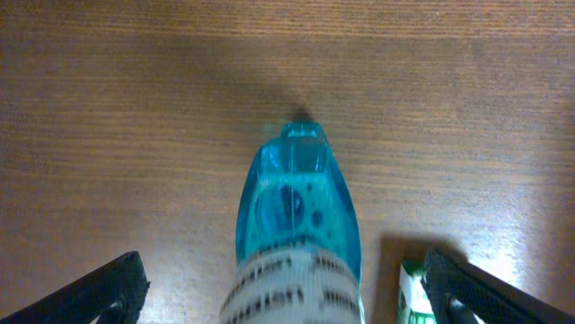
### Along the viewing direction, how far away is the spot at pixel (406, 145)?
20.8 centimeters.

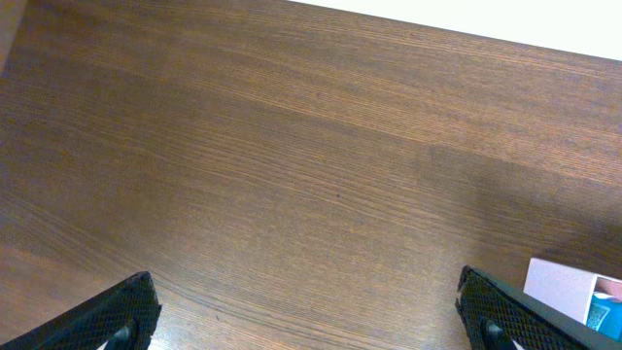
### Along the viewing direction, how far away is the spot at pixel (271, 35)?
42.9 centimeters.

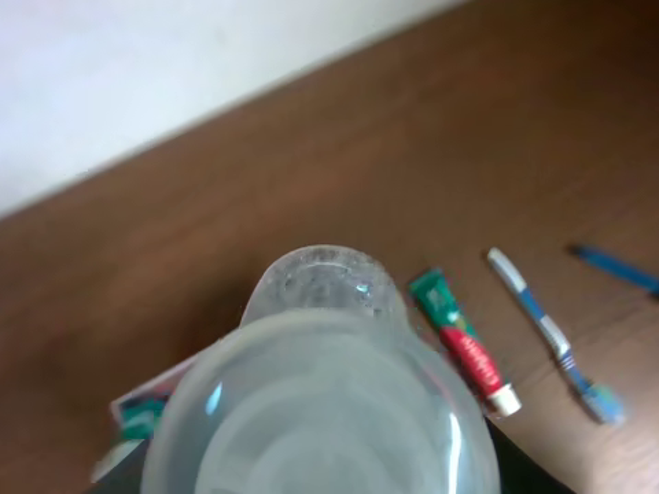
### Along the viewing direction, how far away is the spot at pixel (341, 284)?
10.4 centimeters.

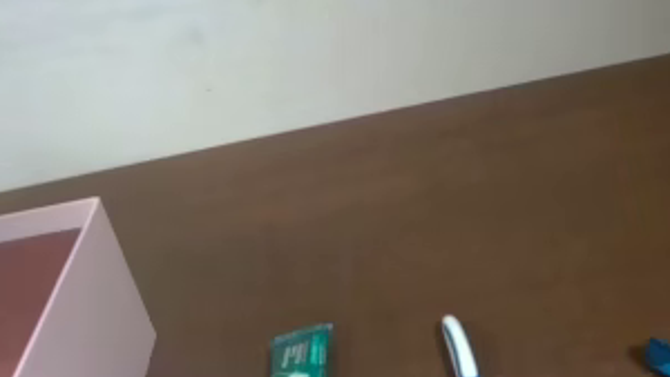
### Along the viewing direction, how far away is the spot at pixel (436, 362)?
34.8 centimeters.

